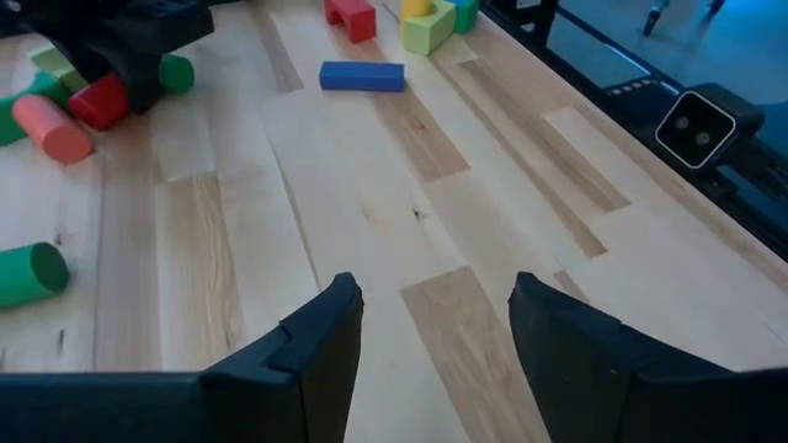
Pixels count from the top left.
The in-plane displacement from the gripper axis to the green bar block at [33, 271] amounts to 0.206 m to the left and 0.040 m down.
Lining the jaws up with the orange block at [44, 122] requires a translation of 0.266 m to the left and 0.028 m up.
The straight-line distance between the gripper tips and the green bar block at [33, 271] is 0.230 m.
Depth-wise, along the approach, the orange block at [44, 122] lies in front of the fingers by 0.195 m.
